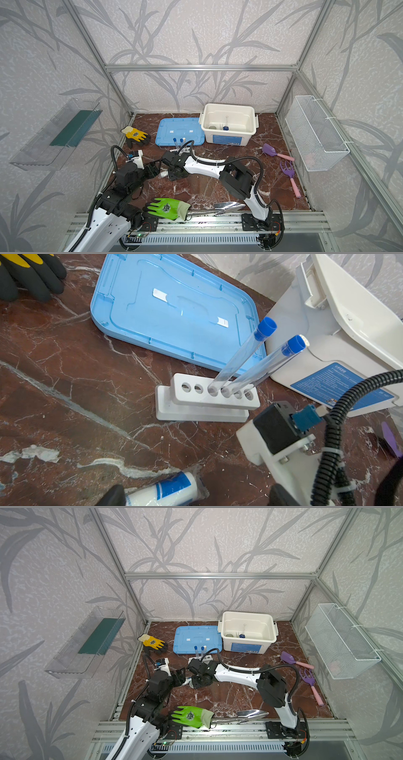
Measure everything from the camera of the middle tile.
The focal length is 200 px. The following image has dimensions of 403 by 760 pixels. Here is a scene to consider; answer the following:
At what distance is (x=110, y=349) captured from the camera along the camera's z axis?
0.287m

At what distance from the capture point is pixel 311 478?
5.70 inches

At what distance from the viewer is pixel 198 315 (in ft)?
1.340

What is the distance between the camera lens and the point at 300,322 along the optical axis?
1.255 feet

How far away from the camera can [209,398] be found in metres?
0.272

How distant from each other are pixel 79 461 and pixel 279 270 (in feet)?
2.091

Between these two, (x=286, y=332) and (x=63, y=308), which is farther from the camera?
(x=286, y=332)

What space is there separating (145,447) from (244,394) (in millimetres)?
164

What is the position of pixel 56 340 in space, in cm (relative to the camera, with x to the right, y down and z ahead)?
(-18.5, -4.8, 25.6)

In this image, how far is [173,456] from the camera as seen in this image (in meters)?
0.265

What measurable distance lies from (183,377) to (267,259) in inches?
18.68

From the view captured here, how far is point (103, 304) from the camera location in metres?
0.307

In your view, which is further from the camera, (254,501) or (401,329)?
(401,329)

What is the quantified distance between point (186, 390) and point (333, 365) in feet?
0.896

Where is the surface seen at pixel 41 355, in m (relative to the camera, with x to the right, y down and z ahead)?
(-0.191, -0.028, 0.240)

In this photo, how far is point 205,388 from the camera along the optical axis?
27.7 centimetres

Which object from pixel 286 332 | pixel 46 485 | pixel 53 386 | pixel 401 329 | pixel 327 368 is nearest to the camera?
pixel 46 485

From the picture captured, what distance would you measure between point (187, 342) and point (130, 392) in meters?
0.136

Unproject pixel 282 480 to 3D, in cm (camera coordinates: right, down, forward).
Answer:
(5.8, 6.7, 14.7)

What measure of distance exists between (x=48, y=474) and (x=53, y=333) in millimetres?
160

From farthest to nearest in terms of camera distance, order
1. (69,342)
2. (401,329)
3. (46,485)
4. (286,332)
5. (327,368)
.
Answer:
(401,329) > (286,332) > (327,368) > (69,342) > (46,485)

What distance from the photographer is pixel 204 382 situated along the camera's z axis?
0.281 meters

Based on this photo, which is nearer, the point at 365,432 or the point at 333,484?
the point at 333,484
